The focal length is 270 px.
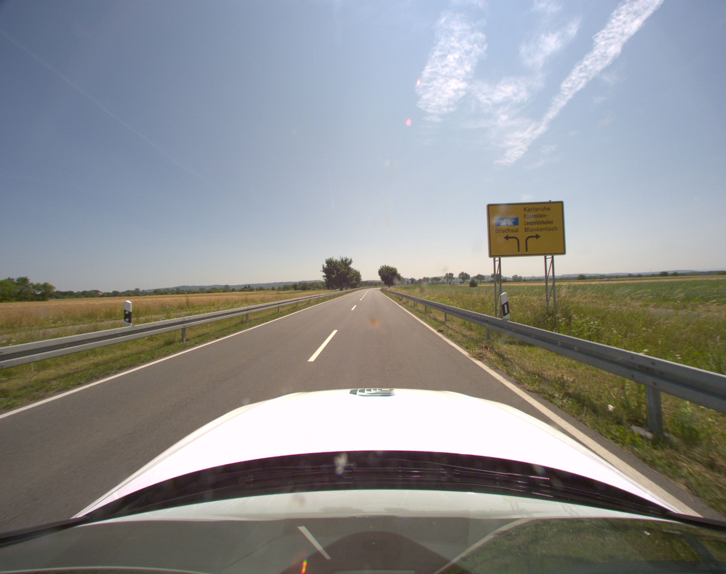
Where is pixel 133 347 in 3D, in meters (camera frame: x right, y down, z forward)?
(-6.54, 1.72, 7.57)

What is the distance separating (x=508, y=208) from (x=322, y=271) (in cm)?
6738

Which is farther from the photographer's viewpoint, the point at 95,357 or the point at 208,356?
the point at 95,357

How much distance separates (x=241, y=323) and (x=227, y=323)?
1485mm

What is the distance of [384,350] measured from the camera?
635 cm

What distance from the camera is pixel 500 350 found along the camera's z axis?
5862 millimetres

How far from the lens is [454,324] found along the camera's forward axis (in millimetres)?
9893

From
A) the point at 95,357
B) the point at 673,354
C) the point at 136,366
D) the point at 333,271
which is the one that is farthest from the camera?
the point at 333,271

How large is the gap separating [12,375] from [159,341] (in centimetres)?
301

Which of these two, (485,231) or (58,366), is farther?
(485,231)

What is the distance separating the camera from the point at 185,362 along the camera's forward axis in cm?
570

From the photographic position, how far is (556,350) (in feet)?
13.4

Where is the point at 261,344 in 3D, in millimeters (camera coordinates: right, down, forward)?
(-2850, 1559, 7256)

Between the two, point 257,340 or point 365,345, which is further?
point 257,340

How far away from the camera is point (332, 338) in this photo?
7936 millimetres

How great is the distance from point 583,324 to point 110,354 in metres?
11.4

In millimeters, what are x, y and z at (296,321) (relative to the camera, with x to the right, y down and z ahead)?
(-3256, 1593, 12342)

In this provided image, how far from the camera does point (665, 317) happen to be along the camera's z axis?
5.53m

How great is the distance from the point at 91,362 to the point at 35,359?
167cm

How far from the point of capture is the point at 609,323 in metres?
5.58

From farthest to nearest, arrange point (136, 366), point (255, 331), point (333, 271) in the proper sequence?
point (333, 271) → point (255, 331) → point (136, 366)

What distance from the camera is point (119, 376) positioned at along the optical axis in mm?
4806

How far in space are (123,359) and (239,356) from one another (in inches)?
95.0
